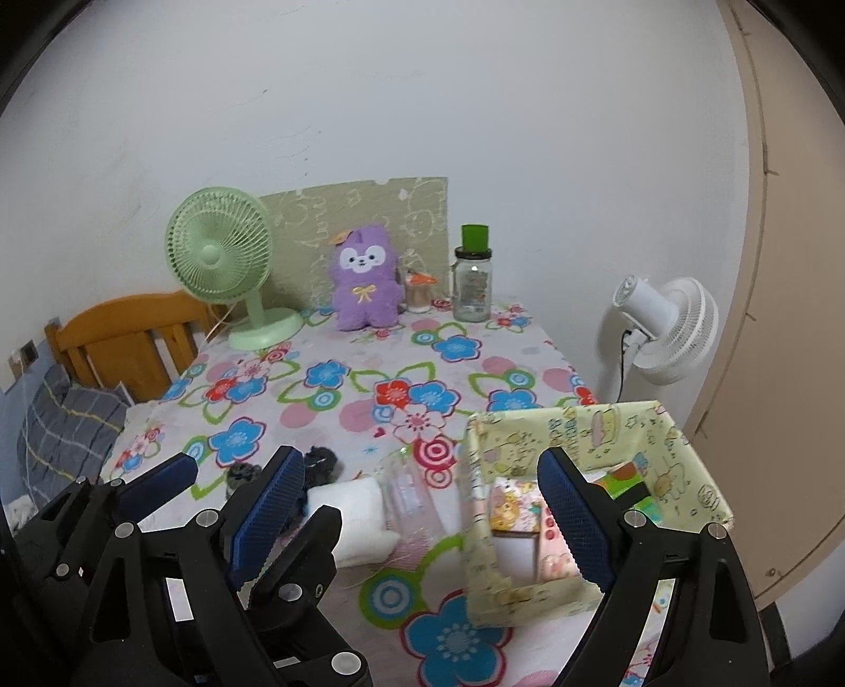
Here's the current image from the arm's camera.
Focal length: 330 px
> Would lifting the yellow patterned box located at (602,437) straight up in the picture leave it on the left side of the image?
no
> Pulling the yellow patterned box located at (602,437) toward the side edge of the photo it's closest to: left or right?
right
